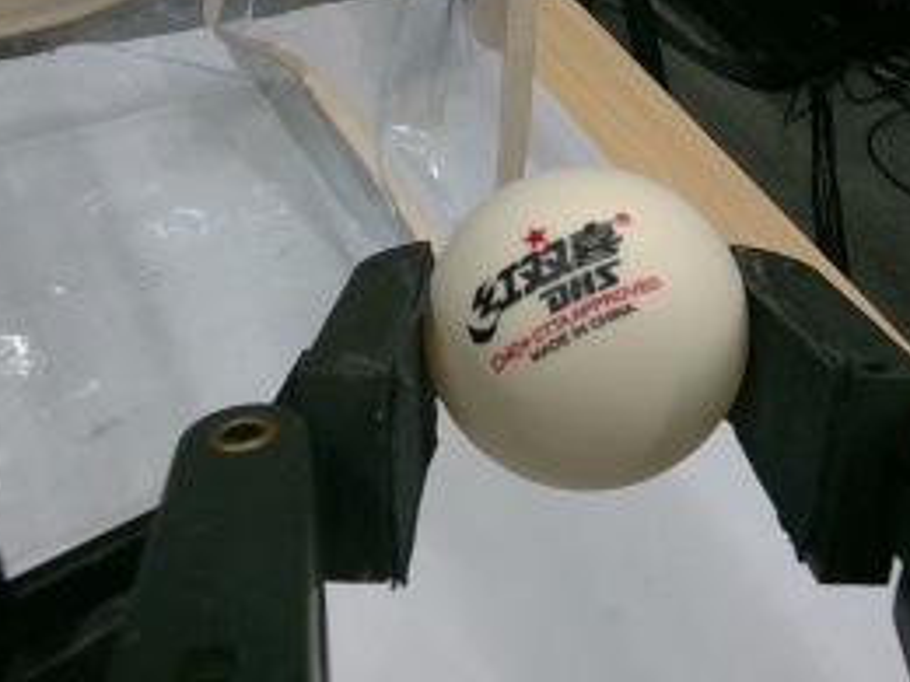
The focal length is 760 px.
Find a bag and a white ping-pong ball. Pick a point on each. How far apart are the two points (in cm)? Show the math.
Bag: at (113, 134), depth: about 38.0 cm
White ping-pong ball: at (586, 323), depth: about 8.4 cm
Gap in the image plane: about 22.2 cm
Depth gap = 38.0 - 8.4 = 29.6 cm
Straight-line distance = sqrt(gap in the image plane^2 + depth gap^2) = sqrt(22.2^2 + 29.6^2) = 37.0 cm
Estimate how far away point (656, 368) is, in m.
0.084
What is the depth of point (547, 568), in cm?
28.8
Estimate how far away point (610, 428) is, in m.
0.085
